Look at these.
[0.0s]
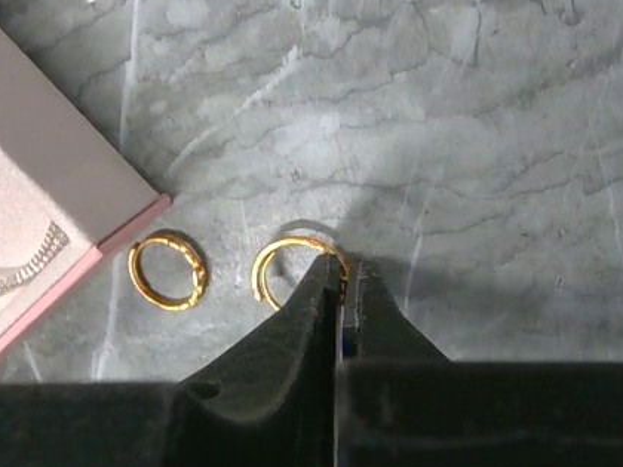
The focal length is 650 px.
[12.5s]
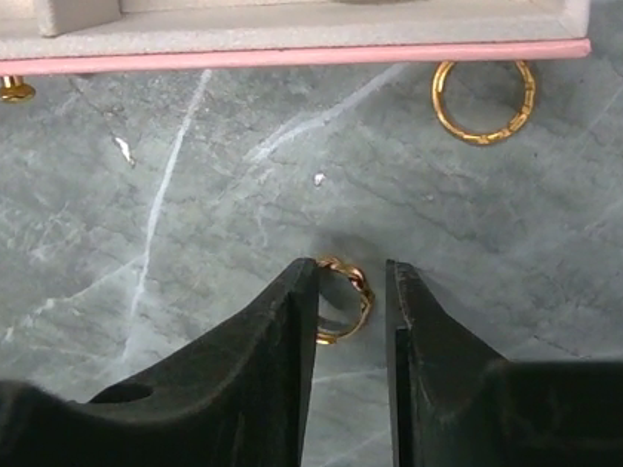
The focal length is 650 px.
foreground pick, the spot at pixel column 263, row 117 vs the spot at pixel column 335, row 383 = the spot at pixel column 263, row 117
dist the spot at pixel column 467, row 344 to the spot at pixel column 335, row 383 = 0.079m
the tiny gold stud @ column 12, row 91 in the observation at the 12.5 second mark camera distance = 0.132m
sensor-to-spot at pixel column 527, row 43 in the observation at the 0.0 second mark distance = 0.123m
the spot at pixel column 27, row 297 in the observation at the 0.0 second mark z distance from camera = 0.147m
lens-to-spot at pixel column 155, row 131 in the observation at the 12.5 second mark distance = 0.149m
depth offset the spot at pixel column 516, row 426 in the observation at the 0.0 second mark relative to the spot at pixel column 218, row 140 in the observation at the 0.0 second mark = -0.119m
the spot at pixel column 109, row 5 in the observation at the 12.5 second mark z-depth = 0.128m
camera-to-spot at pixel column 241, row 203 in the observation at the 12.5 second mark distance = 0.152m
